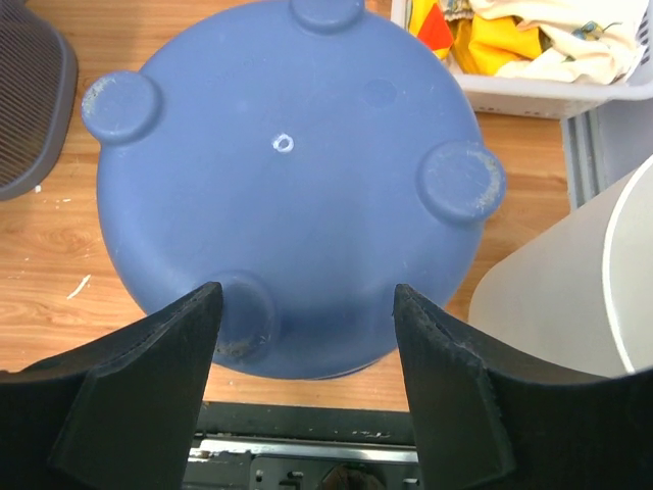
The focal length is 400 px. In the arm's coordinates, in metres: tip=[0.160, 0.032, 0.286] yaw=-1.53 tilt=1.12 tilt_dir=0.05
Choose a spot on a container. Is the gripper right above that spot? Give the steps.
Container: pixel (296, 158)
Spot straight below the gripper: (308, 298)
Offset right in the image ≈ -0.006 m
Offset up in the image ≈ 0.060 m
Image right, in the arm's axes = (cos(yaw), sin(yaw)) = (cos(-1.53), sin(-1.53)) = (0.041, -0.999)
Image up, in the arm's axes = (-sin(yaw), cos(yaw)) = (0.999, 0.041)
Move = offset right * image right + offset up * image up = -0.006 * (0.041, -0.999) + 0.060 * (0.999, 0.041) = (0.060, 0.008) m
Goal = tip + move = (0.160, 0.032) + (0.060, 0.008) = (0.220, 0.040) m
Length of the move = sqrt(0.060^2 + 0.008^2) = 0.061 m
Lined up (within 0.02 m)? 0.061 >= 0.02, so no
